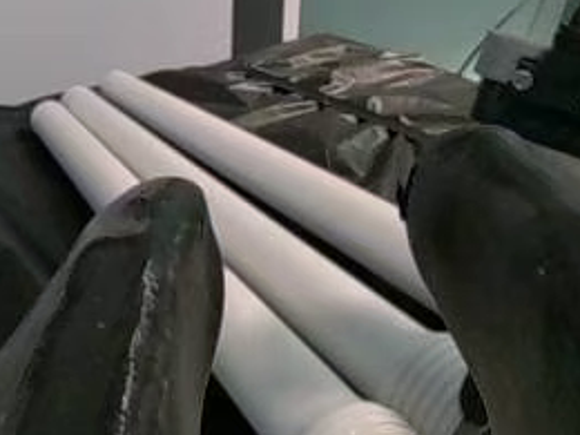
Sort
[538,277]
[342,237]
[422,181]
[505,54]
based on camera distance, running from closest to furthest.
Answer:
[538,277] → [422,181] → [505,54] → [342,237]

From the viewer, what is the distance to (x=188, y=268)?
8.3 cm

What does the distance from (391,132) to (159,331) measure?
0.515m

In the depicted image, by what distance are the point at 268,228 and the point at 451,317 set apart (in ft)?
1.049

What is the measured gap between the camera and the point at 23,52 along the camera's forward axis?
1.978 ft

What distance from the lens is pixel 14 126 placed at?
0.549 m

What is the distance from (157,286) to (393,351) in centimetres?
26.3

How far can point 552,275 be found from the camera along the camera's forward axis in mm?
74

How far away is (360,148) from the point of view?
55.4 centimetres

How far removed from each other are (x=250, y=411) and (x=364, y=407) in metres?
0.042

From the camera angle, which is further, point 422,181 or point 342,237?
point 342,237

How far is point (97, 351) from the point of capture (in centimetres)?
6.7

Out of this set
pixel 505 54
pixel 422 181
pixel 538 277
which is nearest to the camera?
pixel 538 277

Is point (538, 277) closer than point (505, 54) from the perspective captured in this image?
Yes

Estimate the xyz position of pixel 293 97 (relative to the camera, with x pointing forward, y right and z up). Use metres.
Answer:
(0.621, 0.002, 0.083)

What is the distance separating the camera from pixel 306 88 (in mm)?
633

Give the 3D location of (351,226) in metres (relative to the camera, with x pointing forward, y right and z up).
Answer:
(0.419, 0.028, -0.003)

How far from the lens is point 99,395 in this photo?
0.064 m

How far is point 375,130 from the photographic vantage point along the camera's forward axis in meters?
0.576

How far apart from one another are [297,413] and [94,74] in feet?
1.351

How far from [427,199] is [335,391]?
0.734 feet

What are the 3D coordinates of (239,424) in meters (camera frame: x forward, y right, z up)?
(0.339, -0.018, -0.074)

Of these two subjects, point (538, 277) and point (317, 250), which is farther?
point (317, 250)
